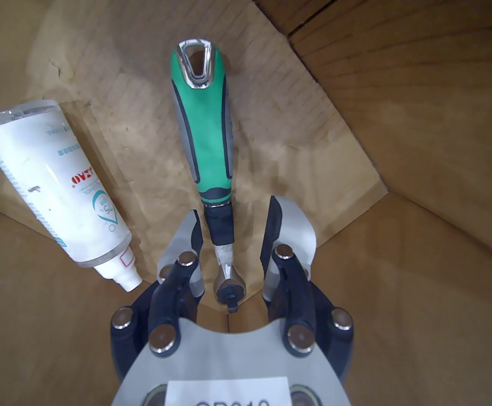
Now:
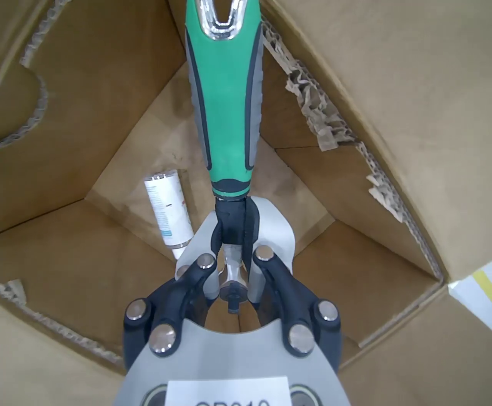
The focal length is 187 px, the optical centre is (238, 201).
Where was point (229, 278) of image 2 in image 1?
moved
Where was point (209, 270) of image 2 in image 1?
on the gripper
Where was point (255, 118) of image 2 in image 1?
moved
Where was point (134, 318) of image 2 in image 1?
on the gripper
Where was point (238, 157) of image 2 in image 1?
moved
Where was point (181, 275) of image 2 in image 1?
on the gripper
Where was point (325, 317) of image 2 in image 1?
on the gripper
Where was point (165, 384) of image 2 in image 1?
on the gripper
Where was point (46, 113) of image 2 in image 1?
out of view
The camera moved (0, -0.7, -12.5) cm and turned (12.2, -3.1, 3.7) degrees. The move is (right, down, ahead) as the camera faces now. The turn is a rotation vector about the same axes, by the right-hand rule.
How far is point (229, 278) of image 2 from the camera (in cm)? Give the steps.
Match in image 1: it moved, so can't triangulate
Depth by eye: about 11.3 cm
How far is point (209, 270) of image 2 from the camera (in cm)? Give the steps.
Match in image 1: it moves with the camera, so can't triangulate
Depth by eye: about 8.2 cm
